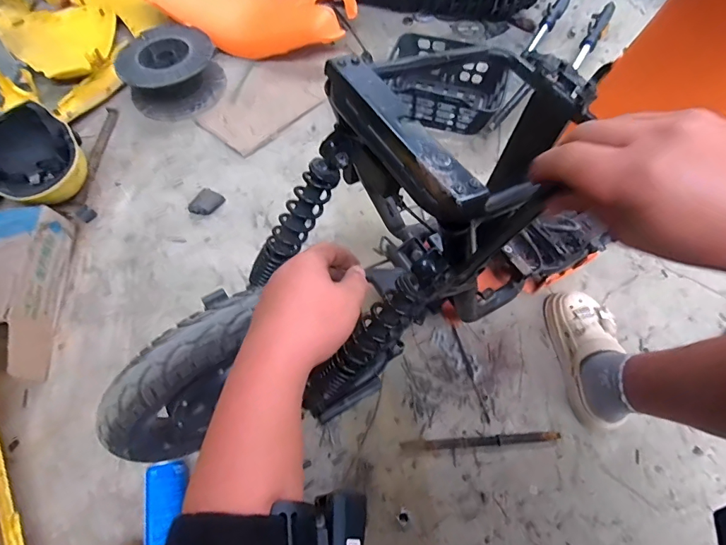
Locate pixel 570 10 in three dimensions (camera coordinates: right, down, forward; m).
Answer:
(0.700, -0.881, 1.427)

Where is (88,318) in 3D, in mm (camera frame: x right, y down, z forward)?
(-576, 97, 891)

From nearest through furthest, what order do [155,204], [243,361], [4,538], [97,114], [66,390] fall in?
[243,361] < [4,538] < [66,390] < [155,204] < [97,114]

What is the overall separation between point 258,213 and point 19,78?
0.870m

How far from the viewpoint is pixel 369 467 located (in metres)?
0.766

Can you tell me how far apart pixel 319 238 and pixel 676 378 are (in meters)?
0.710

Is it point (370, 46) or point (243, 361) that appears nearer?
point (243, 361)

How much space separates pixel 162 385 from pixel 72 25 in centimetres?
143.5

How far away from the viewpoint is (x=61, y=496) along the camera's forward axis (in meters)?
0.725

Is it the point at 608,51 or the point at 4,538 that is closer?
the point at 4,538

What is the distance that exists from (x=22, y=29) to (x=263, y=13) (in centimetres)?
77.1

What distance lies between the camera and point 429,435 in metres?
0.782

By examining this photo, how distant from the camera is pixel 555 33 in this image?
1.347 metres

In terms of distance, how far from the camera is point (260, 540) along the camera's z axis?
0.708 feet

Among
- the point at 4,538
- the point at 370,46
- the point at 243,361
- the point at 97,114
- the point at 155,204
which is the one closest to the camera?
the point at 243,361

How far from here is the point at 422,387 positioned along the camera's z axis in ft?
2.684

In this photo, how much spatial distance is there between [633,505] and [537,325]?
1.134 feet

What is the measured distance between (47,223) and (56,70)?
624 millimetres

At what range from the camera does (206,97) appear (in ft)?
3.922

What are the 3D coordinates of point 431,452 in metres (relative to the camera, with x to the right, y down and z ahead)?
(0.123, 0.323, 0.763)

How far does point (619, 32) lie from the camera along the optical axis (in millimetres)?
1330

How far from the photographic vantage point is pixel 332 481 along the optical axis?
750 millimetres

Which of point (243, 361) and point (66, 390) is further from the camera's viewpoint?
point (66, 390)
